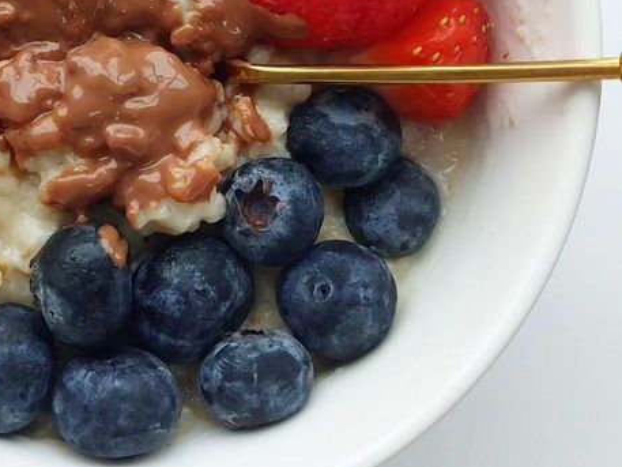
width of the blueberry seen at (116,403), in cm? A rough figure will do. roughly 2 cm
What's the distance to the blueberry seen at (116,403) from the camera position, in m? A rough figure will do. roughly 0.28 m
